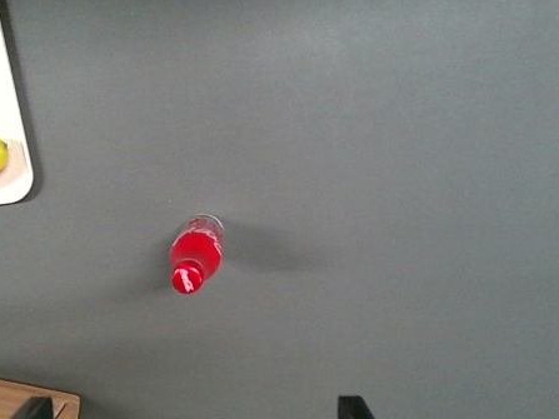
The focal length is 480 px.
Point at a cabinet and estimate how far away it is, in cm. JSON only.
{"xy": [5, 404], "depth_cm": 58.2}
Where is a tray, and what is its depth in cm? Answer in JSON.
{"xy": [4, 89], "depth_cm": 55.6}
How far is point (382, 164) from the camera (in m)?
0.571
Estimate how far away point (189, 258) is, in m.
0.436
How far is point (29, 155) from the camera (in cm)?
57.3
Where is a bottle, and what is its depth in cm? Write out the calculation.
Pixel: (194, 255)
Endpoints: (169, 255), (221, 255)
Apparent span = 221 - 169 = 52 px
True span: about 5.1 cm
Distance = focal length * true span / apparent span = 480 * 5.1 / 52 = 47.1 cm
